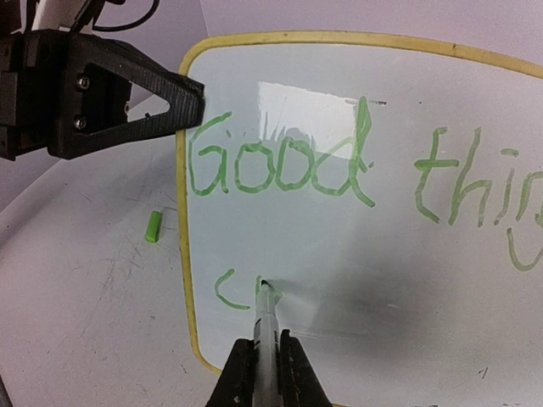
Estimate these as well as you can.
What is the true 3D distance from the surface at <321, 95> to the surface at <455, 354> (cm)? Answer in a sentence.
The surface at <321, 95> and the surface at <455, 354> sit about 14.6 cm from each other.
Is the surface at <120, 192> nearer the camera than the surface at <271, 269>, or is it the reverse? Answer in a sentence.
Comparing how far the surface at <120, 192> and the surface at <271, 269> are from the camera, the nearer is the surface at <271, 269>.
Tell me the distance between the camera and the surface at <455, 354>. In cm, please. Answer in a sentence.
The surface at <455, 354> appears at a camera distance of 11.8 cm.
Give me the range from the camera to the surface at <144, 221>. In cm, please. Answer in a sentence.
The range from the camera to the surface at <144, 221> is 33.9 cm.
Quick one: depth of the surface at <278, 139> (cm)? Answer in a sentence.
Relative to the camera, the surface at <278, 139> sits at a depth of 12.5 cm.
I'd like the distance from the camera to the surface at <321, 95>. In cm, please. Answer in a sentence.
The picture puts the surface at <321, 95> at a depth of 11.3 cm.
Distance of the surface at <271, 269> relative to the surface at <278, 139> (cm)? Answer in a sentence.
The surface at <278, 139> and the surface at <271, 269> sit about 6.3 cm from each other.
